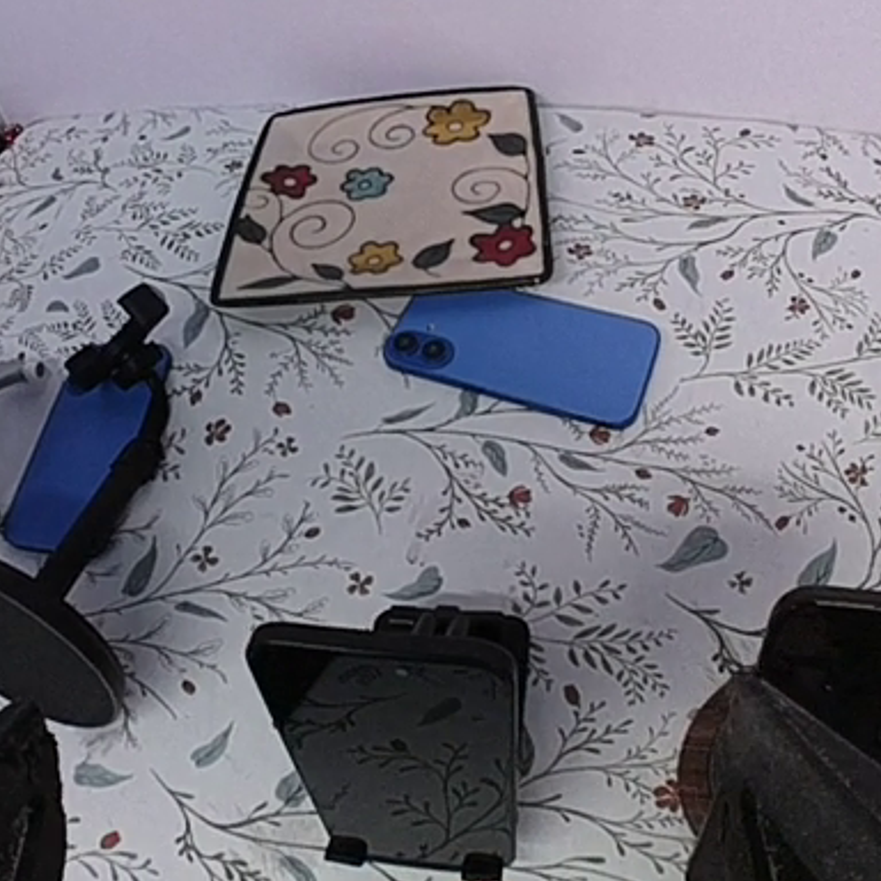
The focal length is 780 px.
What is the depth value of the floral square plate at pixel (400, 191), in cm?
52.7 cm
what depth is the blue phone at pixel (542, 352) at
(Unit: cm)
41.8 cm
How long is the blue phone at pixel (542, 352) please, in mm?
144 mm
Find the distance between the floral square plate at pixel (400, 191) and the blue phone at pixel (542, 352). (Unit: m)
0.170 m
